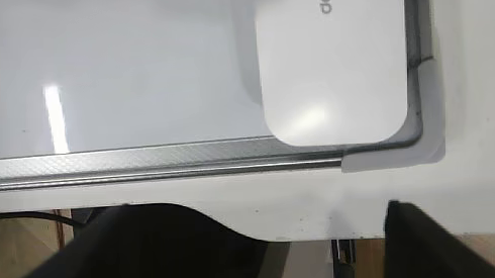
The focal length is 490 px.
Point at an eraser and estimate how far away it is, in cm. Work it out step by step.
Position in the image: (333, 35)
Edges: (255, 28), (404, 22)
Span in pixels = √((404 - 255)² + (28 - 22)²) = 149 px
Physical span ≈ 6.1 cm
Depth = focal length · physical span / span in pixels = 490 · 6.1 / 149 = 20.1 cm
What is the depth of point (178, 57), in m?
0.253
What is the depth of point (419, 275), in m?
0.099
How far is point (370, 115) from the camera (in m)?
0.212
